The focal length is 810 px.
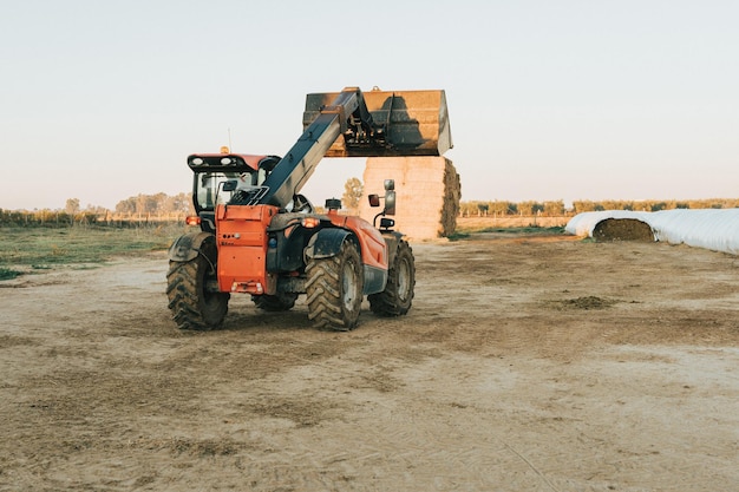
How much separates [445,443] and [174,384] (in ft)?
10.5

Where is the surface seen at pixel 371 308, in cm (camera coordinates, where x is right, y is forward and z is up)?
(3, 1287, -99)

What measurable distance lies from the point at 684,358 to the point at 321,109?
647cm

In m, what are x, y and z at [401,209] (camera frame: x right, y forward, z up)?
(1.48, 37.06, 1.67)

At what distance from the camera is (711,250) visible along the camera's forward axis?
27.7 m

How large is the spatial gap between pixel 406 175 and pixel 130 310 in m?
24.7

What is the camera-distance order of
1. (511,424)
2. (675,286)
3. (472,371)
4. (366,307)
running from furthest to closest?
(675,286), (366,307), (472,371), (511,424)

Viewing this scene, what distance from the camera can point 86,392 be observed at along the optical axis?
24.5 ft

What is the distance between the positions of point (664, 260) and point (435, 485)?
2135cm

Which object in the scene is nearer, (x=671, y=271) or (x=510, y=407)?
(x=510, y=407)

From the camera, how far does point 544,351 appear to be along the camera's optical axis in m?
9.46

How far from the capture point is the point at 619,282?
1791 cm

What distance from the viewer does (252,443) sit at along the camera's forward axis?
579cm

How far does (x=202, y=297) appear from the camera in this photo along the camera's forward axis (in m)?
10.9

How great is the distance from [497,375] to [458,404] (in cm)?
127

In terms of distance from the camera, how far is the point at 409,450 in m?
5.61

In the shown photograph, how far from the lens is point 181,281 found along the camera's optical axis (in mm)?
10719

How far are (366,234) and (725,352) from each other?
4894 millimetres

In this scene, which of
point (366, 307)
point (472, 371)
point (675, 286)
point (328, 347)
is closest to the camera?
point (472, 371)

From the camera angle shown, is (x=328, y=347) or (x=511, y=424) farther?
(x=328, y=347)

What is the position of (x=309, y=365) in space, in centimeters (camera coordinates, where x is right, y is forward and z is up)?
(-64, 874, -128)

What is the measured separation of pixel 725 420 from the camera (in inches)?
250

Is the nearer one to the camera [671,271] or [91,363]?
[91,363]
